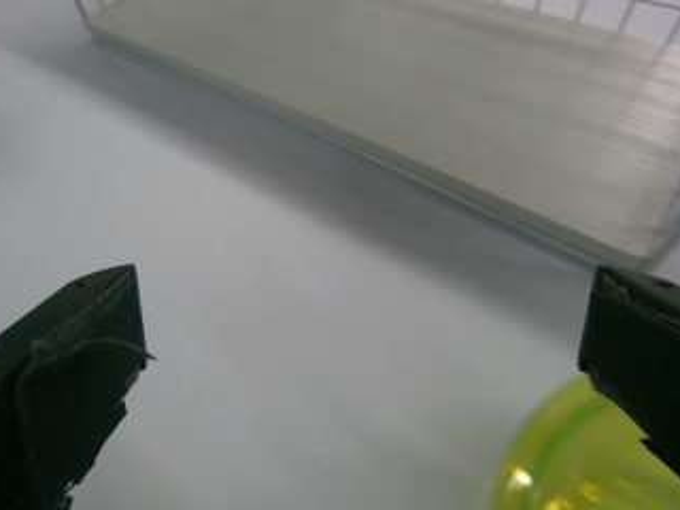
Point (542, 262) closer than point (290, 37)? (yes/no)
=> yes
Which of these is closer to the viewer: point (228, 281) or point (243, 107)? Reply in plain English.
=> Looking at point (228, 281) and point (243, 107), what sits nearer the lens is point (228, 281).
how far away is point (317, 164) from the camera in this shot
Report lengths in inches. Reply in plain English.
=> From the lens, point (317, 164) is about 10.0 inches away.
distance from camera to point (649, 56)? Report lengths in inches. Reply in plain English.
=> The range from the camera to point (649, 56) is 10.3 inches.
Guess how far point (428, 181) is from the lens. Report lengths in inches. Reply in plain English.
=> Point (428, 181) has a depth from the camera of 9.2 inches.
